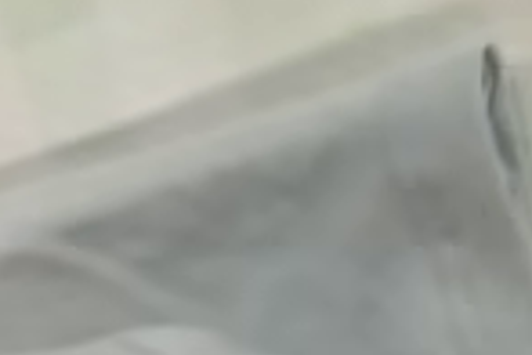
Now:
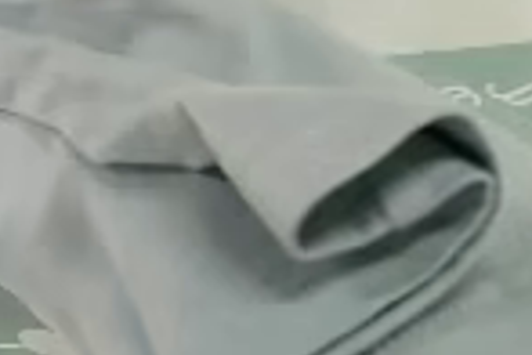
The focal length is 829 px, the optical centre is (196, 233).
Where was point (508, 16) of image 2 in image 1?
out of view
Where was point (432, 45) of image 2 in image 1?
out of view
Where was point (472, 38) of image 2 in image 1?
out of view
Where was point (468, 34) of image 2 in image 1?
out of view
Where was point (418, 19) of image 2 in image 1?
out of view
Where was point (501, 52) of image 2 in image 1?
out of view
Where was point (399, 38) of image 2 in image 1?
out of view
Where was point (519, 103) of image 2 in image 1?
out of view
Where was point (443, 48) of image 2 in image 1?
out of view
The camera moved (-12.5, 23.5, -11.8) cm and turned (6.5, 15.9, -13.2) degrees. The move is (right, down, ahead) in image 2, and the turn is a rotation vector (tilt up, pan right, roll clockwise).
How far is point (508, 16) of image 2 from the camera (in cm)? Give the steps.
In image 1: out of view, so can't triangulate
Estimated depth ≈ 32.2 cm
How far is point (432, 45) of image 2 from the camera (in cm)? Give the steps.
In image 1: out of view, so can't triangulate
Estimated depth ≈ 33.5 cm
